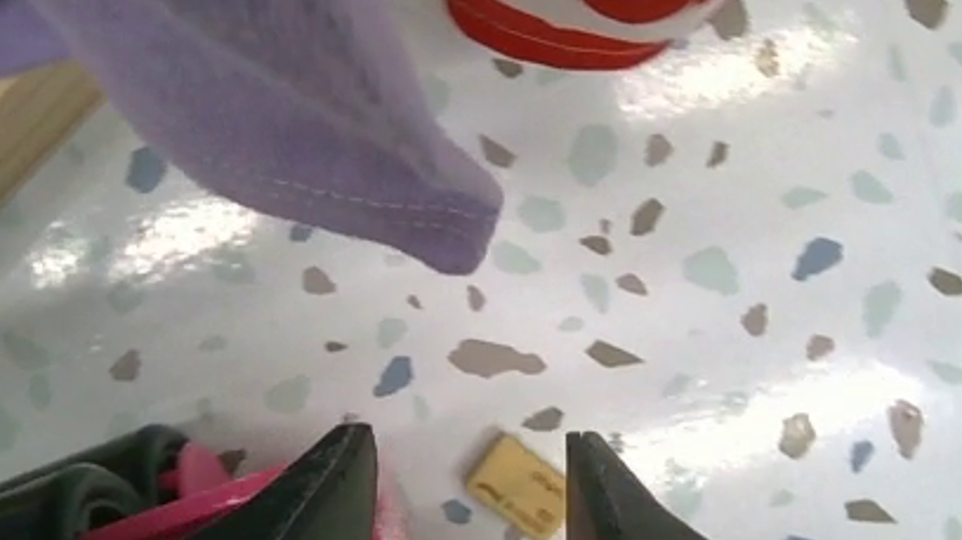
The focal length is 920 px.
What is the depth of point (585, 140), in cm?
30.6
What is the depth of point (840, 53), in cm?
31.3
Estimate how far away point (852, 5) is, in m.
0.313
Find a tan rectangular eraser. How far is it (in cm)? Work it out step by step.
Location: (512, 482)
Edge pixels: (504, 515), (544, 462)
Size in pixels = √((544 - 504)² + (515 - 462)²) = 66 px
Actual size ≈ 2.1 cm
Depth = focal length · actual size / size in pixels = 920 · 2.1 / 66 = 29.3 cm
